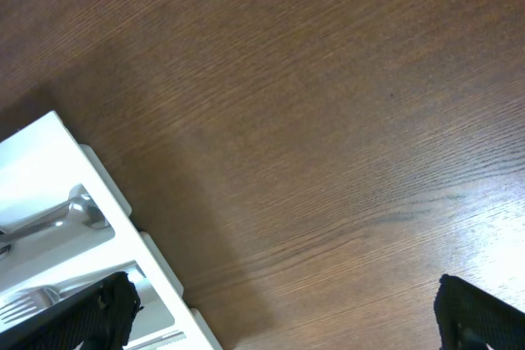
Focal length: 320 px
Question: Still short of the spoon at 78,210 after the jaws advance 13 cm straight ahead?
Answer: Yes.

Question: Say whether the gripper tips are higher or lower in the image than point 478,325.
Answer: The gripper tips are higher in the image.

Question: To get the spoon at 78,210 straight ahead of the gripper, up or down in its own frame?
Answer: Go down.

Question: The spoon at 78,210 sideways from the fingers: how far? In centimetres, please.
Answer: Roughly 22.8 cm left.

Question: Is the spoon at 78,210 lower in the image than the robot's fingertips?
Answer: No.

